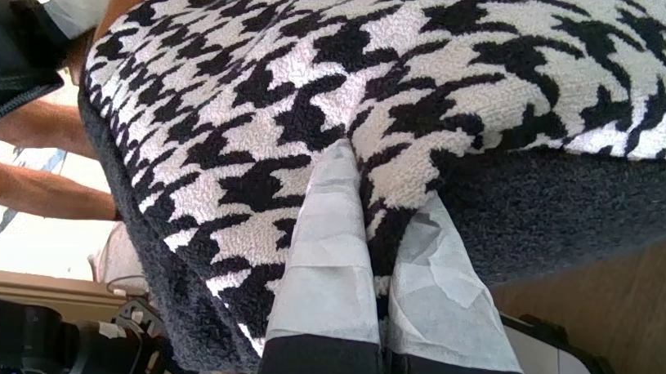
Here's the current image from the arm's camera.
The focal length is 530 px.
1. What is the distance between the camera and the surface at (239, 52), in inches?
7.4 in
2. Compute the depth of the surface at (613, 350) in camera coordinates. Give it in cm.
74.4 cm
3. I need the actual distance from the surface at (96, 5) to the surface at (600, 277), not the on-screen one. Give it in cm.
74.9 cm
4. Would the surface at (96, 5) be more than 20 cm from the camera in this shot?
yes
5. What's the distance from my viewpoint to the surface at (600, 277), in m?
0.778 m
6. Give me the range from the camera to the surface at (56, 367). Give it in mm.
613 mm
